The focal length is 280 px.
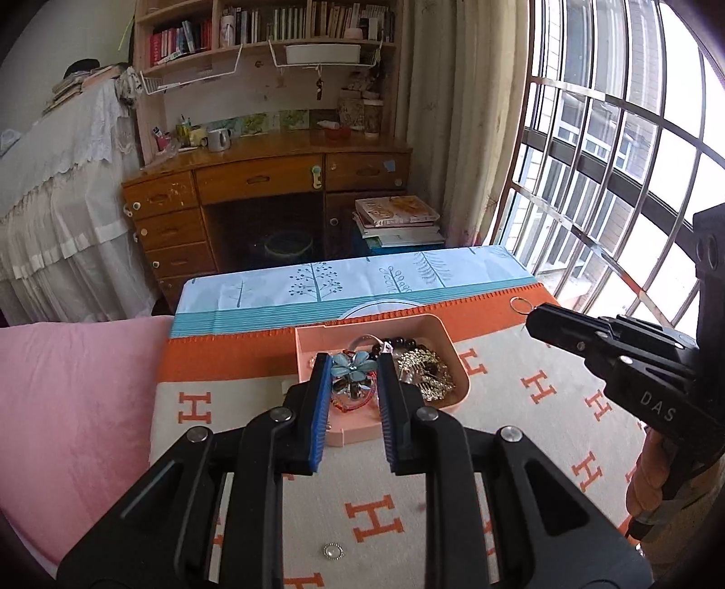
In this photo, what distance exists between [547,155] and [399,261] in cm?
62.7

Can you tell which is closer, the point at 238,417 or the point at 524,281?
the point at 238,417

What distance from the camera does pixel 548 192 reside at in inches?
26.57

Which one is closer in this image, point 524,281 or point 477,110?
point 524,281

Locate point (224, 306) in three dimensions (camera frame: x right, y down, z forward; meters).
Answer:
(-0.207, 0.034, 0.403)

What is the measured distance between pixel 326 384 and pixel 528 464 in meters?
0.07

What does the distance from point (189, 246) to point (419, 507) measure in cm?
118.9

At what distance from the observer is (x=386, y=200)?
3.145 ft

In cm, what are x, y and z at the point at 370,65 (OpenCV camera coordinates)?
(6.4, -93.8, 91.9)

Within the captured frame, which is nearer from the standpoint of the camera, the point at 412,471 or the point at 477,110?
the point at 412,471

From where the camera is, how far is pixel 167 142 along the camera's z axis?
1006mm

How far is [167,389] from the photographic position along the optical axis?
11.08 inches

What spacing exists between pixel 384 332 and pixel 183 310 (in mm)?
320

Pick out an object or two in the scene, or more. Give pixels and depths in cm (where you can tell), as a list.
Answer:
- H-patterned blanket (545,423): 25.9 cm
- round pearl brooch (333,551)
- blue flower brooch (352,367): 12.6 cm
- pink jewelry box (447,340): 31.5 cm
- pink sheet (77,399)
- ring (518,304)

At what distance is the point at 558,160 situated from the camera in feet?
1.99

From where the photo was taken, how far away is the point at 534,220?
764 millimetres

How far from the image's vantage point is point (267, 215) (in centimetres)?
132.0

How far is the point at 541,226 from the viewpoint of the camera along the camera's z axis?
0.75 metres
